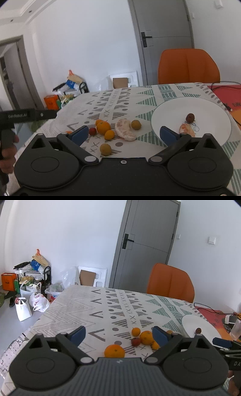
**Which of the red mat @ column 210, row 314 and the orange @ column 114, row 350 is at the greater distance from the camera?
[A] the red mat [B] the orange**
[A] the red mat

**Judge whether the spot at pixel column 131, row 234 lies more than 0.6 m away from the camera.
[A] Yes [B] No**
[A] Yes

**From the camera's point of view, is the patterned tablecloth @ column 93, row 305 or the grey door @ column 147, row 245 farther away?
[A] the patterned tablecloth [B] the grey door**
[B] the grey door

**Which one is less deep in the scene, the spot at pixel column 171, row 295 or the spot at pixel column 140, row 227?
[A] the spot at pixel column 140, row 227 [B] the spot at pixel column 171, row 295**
[B] the spot at pixel column 171, row 295

